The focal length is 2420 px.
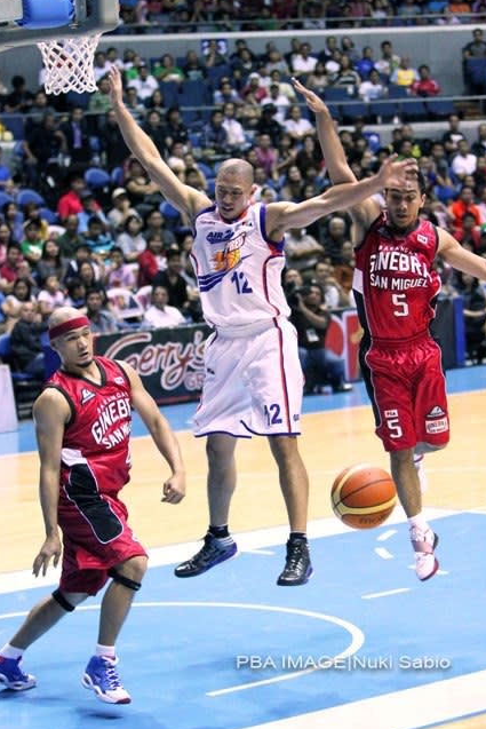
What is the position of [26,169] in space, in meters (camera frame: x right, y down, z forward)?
(-3.11, -2.80, 34.89)

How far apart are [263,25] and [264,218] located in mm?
33073

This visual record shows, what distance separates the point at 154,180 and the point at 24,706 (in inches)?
134

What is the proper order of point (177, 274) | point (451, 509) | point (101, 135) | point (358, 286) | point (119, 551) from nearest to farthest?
1. point (119, 551)
2. point (358, 286)
3. point (451, 509)
4. point (177, 274)
5. point (101, 135)

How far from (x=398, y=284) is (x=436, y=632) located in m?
1.97

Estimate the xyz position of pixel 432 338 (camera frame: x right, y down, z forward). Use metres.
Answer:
(1.11, -0.15, 14.12)

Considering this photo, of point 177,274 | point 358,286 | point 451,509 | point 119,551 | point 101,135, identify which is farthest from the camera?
point 101,135

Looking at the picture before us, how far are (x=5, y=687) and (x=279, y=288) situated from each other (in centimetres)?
276

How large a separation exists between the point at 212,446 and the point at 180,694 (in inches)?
83.8

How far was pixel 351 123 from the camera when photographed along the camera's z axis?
42.7 metres

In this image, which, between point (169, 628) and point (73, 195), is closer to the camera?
point (169, 628)

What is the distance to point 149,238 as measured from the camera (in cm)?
3231

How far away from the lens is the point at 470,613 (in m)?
14.2

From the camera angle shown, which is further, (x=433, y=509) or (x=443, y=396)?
(x=433, y=509)

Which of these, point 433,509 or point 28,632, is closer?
point 28,632

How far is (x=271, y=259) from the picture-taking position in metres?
13.3

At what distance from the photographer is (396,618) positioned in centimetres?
1417

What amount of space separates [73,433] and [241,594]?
396 cm

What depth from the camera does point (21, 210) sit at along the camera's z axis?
109ft

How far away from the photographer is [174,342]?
28.9 meters

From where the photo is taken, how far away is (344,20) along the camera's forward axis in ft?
153

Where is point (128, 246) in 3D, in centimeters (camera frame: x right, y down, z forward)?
(-155, -160, 3283)

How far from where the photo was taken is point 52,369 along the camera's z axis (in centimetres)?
2751
